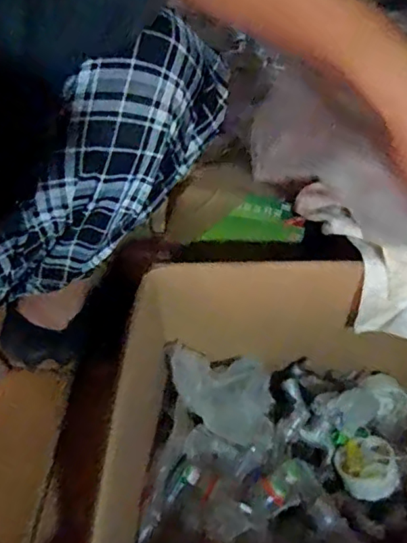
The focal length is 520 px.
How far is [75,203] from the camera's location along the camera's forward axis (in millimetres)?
398

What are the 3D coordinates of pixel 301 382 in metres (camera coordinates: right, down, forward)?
(0.106, 0.118, 0.569)

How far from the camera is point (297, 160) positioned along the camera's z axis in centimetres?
35.7

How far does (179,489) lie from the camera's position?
1.662 feet

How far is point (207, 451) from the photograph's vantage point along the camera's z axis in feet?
1.72

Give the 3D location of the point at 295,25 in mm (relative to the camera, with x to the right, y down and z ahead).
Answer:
(57, -152, 313)

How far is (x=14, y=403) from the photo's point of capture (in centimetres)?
67.7

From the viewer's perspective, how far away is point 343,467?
1.717ft

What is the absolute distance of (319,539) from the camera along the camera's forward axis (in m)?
0.48

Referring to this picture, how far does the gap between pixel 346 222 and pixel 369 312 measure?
8.6 cm

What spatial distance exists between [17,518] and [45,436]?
0.09 metres

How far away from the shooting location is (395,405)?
1.868 feet

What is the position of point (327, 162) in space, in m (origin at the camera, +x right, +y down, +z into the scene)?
(0.085, -0.074, 0.350)

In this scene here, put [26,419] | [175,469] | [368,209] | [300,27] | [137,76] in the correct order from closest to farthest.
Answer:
[300,27] → [137,76] → [368,209] → [175,469] → [26,419]

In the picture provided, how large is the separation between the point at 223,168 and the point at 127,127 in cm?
20.1

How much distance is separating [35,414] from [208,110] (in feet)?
1.48

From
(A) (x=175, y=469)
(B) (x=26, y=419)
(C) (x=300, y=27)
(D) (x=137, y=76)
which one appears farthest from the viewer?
(B) (x=26, y=419)

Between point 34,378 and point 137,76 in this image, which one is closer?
point 137,76

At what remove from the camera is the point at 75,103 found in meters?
0.36

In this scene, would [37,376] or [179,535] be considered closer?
[179,535]

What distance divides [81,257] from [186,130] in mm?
141

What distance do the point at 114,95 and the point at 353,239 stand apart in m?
0.25

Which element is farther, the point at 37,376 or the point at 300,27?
the point at 37,376
